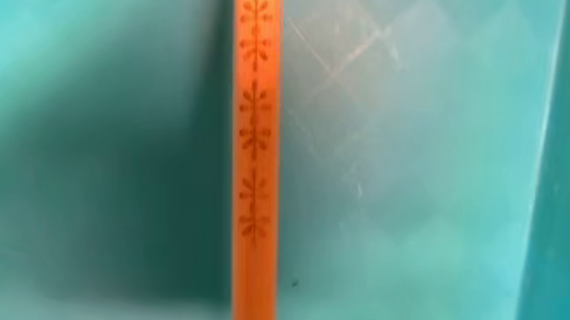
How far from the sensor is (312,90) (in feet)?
0.394

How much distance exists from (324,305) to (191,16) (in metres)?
0.067

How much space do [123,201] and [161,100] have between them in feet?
0.074

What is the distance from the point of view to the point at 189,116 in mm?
117

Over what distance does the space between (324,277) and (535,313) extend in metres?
0.048

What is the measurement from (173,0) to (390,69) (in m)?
0.046

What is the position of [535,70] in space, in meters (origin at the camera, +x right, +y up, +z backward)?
(0.053, 0.018, -0.125)

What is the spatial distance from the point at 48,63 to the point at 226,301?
6.1cm

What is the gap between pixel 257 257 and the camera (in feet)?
0.304

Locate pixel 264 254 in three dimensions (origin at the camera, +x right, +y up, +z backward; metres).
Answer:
(-0.003, -0.016, -0.093)

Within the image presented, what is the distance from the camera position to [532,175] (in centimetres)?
12.6

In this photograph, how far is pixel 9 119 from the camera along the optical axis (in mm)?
113

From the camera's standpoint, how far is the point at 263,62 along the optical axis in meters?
0.092

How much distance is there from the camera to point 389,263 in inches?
4.87

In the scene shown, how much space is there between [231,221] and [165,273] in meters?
0.018

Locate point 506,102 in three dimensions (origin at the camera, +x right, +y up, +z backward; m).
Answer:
(0.047, 0.012, -0.125)

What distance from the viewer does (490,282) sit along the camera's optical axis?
0.414ft

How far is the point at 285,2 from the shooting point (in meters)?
0.118
